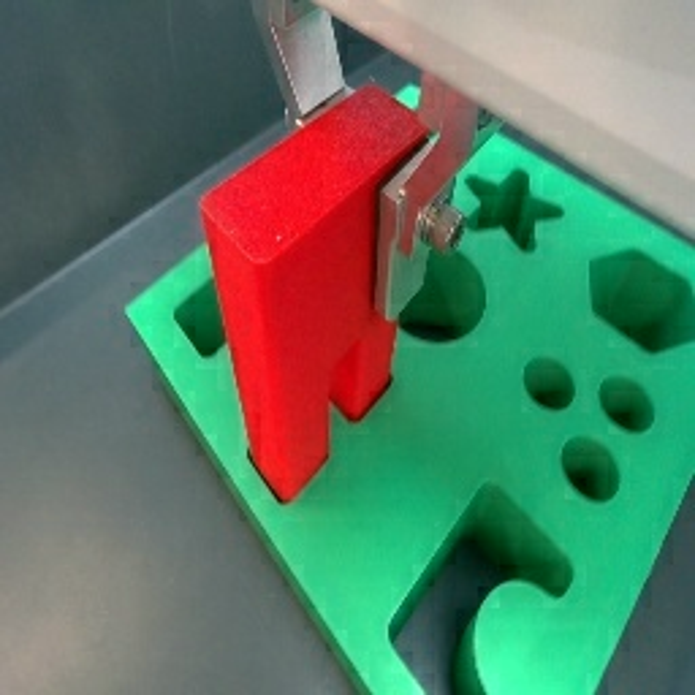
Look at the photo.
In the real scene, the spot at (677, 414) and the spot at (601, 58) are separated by 16.3 centimeters, point to point.
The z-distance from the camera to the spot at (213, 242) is 11.1 centimeters.
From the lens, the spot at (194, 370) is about 19.9 centimeters away.
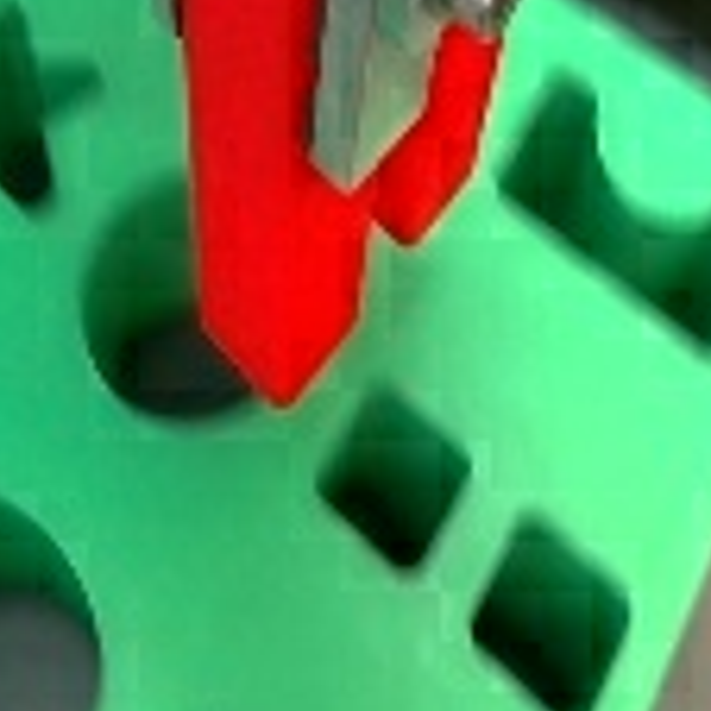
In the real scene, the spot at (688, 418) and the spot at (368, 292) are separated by 7.5 centimeters, point to point.
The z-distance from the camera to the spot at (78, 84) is 26.0 centimeters.
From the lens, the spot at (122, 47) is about 25.8 centimeters away.
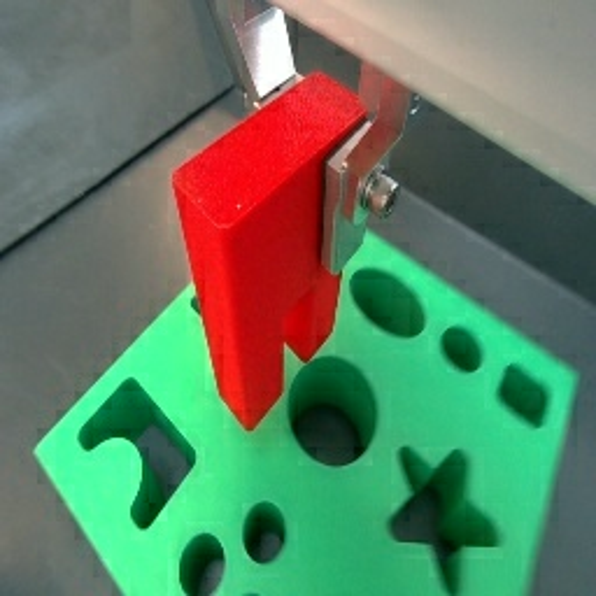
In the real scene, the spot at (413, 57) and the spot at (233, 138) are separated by 6.1 centimeters, point to point.
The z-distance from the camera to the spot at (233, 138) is 11.6 centimeters.
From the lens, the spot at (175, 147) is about 41.4 centimeters away.
